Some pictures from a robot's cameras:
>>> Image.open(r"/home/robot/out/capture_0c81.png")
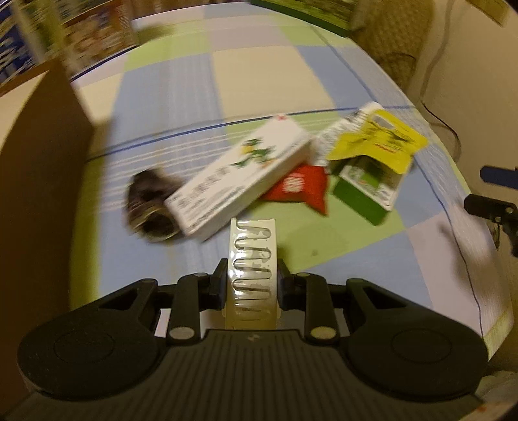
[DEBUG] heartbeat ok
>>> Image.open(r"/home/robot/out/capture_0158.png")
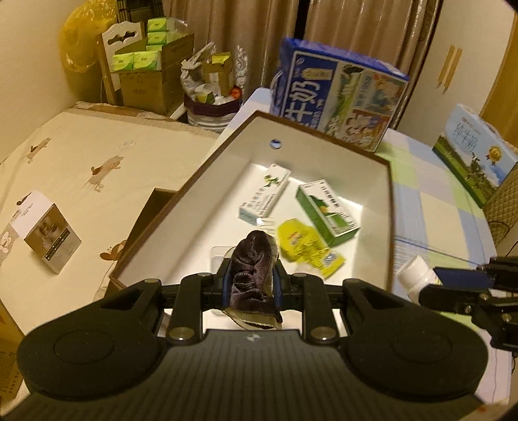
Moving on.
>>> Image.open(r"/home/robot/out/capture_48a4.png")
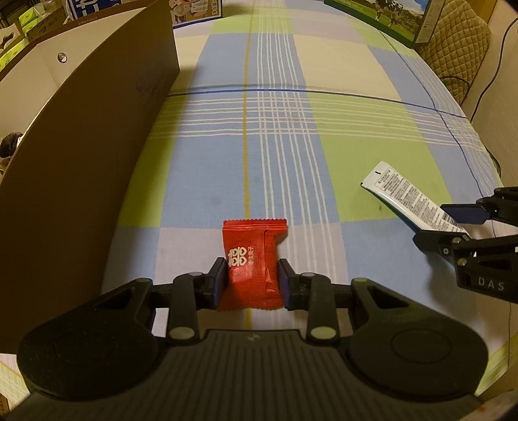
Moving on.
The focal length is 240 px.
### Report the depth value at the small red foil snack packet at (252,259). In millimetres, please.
About 147 millimeters

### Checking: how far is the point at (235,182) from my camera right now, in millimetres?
About 197 millimeters

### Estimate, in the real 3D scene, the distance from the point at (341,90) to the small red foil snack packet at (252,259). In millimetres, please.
About 236 millimeters

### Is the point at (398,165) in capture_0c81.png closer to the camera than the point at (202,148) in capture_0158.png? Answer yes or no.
Yes

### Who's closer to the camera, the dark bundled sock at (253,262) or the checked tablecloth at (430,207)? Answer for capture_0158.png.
The dark bundled sock

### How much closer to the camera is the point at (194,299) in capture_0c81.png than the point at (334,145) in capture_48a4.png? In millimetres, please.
142 millimeters

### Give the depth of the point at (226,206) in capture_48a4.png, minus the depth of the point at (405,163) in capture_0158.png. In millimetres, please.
-359 millimeters

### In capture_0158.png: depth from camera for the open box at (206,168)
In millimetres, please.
About 282 millimeters

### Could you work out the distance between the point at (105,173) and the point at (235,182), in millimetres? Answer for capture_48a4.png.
About 104 millimeters

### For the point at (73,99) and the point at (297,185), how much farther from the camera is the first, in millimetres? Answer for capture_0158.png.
About 653 millimeters

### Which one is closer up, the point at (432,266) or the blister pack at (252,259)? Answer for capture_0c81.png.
The blister pack at (252,259)

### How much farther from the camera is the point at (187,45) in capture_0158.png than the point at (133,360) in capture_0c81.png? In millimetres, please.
1002 millimeters

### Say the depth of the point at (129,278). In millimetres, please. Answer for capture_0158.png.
About 194 millimeters

